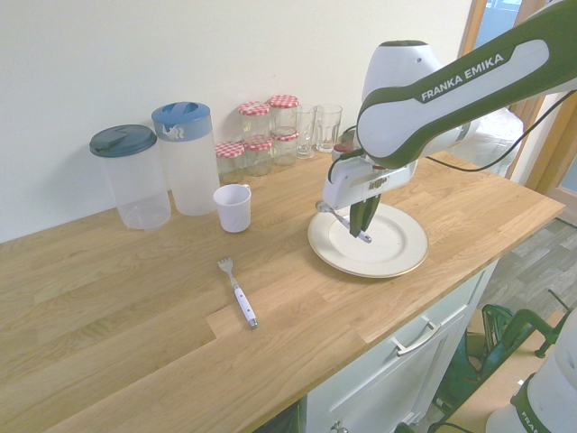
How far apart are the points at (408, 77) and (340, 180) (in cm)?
17.4
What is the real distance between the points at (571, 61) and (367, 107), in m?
0.197
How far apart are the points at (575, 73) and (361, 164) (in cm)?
30.1
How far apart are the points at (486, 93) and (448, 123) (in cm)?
4.4
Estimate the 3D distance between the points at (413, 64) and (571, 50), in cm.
21.3
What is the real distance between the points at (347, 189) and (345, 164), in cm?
4.2
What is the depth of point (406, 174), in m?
0.656
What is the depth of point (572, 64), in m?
0.289
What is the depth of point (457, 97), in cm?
35.5
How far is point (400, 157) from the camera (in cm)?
42.3
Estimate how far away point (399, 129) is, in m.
0.404
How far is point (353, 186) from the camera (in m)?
0.585
